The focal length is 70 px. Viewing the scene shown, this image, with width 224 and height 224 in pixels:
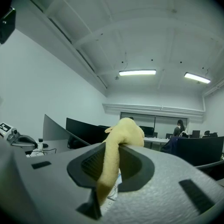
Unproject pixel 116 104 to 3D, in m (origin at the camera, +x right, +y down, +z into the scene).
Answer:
(0.240, -0.386, 3.105)

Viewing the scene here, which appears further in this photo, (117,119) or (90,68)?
(117,119)

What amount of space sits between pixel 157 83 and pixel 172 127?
221.7 cm

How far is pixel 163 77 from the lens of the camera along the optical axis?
2.15 m

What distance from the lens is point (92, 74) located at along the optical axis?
8.926 ft

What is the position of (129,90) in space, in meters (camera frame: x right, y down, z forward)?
(0.933, -1.138, 3.297)

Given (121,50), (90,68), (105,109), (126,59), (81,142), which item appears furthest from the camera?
(105,109)

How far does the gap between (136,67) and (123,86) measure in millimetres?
1335

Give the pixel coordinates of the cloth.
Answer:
[112,156]

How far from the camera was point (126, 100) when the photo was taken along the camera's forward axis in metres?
3.31

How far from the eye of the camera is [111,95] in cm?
367.8

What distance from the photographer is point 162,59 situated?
59.40 inches

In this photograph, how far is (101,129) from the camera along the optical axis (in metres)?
0.45

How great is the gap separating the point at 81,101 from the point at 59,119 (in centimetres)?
91.4

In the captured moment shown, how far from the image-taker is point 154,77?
7.710ft

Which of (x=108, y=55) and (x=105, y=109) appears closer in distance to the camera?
(x=108, y=55)

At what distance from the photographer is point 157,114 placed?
288.8 centimetres

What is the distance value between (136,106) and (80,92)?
7.586 feet
